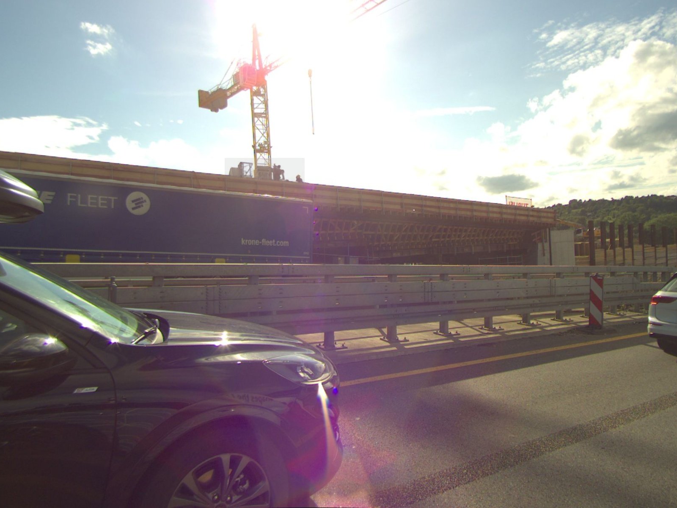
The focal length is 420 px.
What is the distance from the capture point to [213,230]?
52.5ft

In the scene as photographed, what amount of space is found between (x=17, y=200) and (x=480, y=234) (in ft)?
110

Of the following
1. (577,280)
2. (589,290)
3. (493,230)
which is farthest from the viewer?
(493,230)

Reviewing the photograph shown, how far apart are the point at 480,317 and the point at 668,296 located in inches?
146

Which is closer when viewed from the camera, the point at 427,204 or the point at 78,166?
the point at 78,166

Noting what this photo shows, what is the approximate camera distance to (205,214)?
1583 cm

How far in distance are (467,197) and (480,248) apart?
42.5ft

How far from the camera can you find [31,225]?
12.7 metres

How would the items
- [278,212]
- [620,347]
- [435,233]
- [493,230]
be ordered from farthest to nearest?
[493,230], [435,233], [278,212], [620,347]

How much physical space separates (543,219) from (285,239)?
29.5 meters

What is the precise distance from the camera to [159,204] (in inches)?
587

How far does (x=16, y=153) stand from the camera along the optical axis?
55.7ft

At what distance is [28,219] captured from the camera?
12.6m

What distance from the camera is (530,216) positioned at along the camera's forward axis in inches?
1479

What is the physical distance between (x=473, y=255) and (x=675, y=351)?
131ft

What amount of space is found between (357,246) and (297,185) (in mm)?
8086

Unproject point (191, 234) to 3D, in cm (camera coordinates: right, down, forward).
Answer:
(-558, -70, 1551)

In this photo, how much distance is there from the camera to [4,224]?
12333 millimetres

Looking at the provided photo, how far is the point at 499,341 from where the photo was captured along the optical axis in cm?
774

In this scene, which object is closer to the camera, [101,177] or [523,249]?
[101,177]

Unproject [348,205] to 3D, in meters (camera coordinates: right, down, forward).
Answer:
(0.66, -3.02, 26.88)

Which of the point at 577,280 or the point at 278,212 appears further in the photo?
the point at 278,212

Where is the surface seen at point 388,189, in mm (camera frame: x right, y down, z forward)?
(3389, -4269, 28664)
